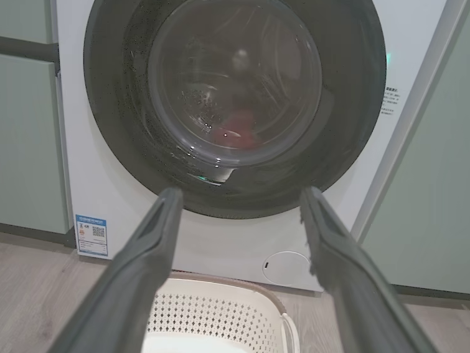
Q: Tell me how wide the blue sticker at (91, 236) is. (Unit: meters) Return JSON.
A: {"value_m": 0.076}
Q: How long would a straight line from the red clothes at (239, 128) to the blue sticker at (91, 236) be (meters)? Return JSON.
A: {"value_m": 0.426}
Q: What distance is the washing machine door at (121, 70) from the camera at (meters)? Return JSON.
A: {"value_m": 0.506}
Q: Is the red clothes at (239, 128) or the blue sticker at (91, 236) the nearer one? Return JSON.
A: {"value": "red clothes"}
